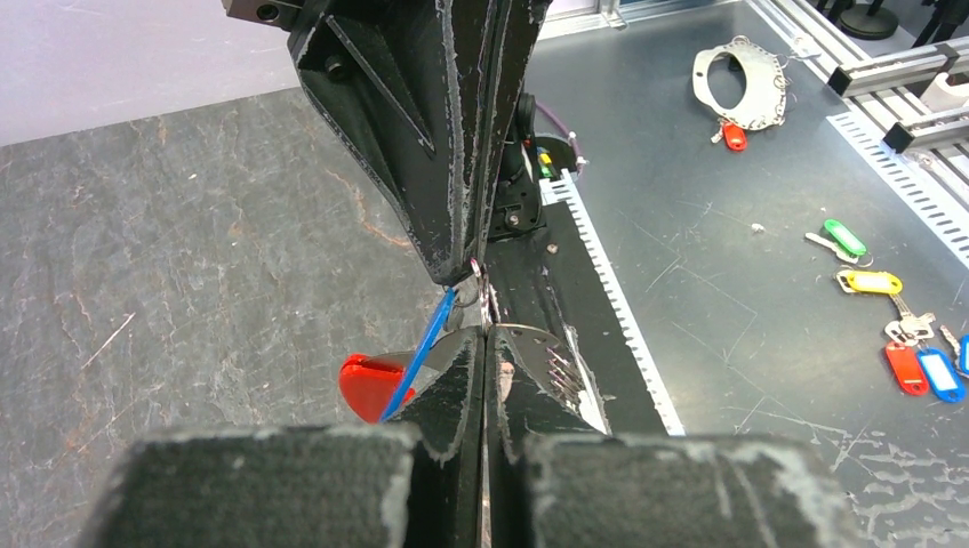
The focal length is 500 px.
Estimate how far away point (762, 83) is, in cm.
64.2
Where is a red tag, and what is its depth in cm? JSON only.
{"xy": [903, 360], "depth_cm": 43.3}
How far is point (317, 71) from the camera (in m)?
0.147
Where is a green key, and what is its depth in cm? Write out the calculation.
Position in the image: (846, 239)
Edge pixels: (827, 220), (862, 255)
Apparent span = sqrt((862 - 827)^2 + (255 - 220)^2) = 49 px
Real span ≈ 4.8 cm
Distance = focal length * real span / apparent span = 500 * 4.8 / 49 = 49.0 cm
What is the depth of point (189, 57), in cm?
69.3
